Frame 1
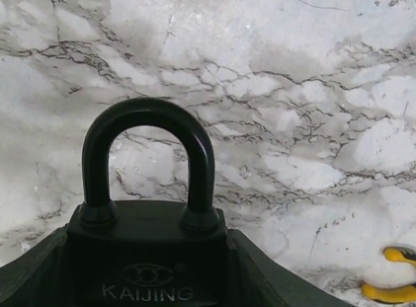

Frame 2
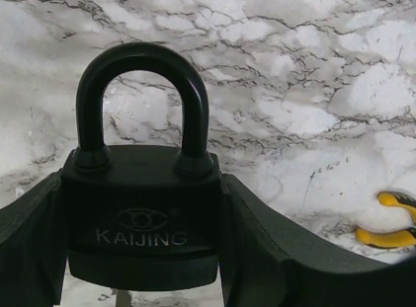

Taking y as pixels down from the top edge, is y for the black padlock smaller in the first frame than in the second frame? no
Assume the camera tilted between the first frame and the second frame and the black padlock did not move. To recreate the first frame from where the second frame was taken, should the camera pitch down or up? up
